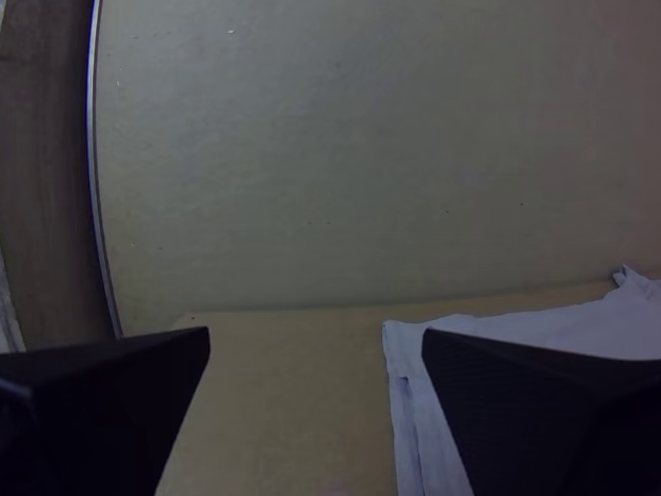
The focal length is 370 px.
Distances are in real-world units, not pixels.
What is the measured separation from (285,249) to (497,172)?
0.370m

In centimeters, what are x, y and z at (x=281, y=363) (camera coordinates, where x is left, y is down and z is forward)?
(5.2, 12.5, 37.7)

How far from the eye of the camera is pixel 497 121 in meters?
0.531

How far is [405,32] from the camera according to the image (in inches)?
19.88

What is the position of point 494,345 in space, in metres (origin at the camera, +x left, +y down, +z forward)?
(-0.038, 0.023, 0.076)

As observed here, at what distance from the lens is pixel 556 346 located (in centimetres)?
35.1

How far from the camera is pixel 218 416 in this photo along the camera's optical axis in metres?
0.285

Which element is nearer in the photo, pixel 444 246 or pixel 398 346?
pixel 398 346

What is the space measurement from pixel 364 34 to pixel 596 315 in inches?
21.70

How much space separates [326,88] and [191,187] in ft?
0.885

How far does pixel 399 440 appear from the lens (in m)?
0.247

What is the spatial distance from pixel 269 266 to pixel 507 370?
21.12 inches

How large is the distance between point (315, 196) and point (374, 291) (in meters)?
0.180

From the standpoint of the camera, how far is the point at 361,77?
52.2 centimetres

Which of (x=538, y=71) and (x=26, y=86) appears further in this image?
(x=538, y=71)

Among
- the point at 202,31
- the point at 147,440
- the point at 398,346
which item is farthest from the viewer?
the point at 202,31

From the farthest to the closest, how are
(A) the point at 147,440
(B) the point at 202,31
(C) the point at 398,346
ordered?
(B) the point at 202,31, (C) the point at 398,346, (A) the point at 147,440

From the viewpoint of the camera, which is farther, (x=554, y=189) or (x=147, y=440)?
(x=554, y=189)

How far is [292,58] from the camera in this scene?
20.37 inches

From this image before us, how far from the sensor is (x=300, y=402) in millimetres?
306

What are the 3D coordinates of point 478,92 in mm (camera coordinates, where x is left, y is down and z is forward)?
(-244, -254, 522)

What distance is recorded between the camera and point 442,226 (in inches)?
22.31

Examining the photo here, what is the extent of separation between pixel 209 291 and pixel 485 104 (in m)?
0.558
